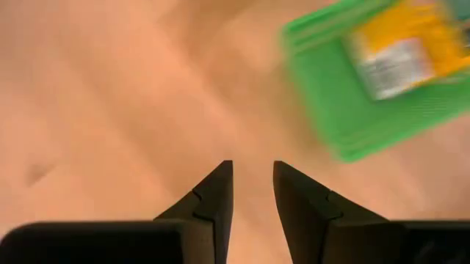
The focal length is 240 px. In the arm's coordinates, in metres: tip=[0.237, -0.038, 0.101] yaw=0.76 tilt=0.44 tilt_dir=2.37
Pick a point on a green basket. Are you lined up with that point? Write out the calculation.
Green basket: at (363, 124)
Going straight down, the gripper lands at: (248, 161)
Error right in the picture ≈ 0.107 m
Error up in the picture ≈ 0.036 m
Picture right, in the arm's axes = (cos(yaw), sin(yaw)) = (cos(0.76), sin(0.76)) = (0.725, 0.689)
Picture up, in the arm's axes = (-sin(yaw), cos(yaw)) = (-0.689, 0.725)
Move = error right * picture right + error up * picture up = 0.107 * (0.725, 0.689) + 0.036 * (-0.689, 0.725) = (0.053, 0.100) m
Goal = tip + move = (0.237, -0.038) + (0.053, 0.100) = (0.290, 0.062) m
Length of the move = sqrt(0.053^2 + 0.100^2) = 0.113 m
Lined up (within 0.02 m)? 0.113 >= 0.02, so no
